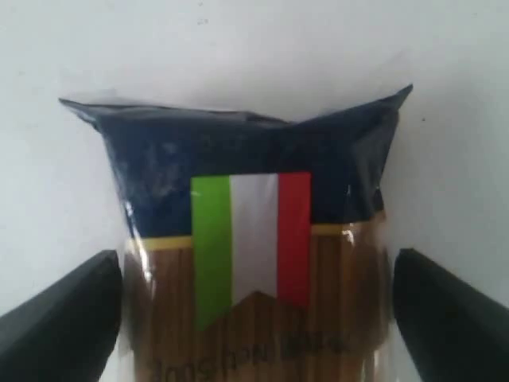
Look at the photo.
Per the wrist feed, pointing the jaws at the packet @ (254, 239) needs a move up.
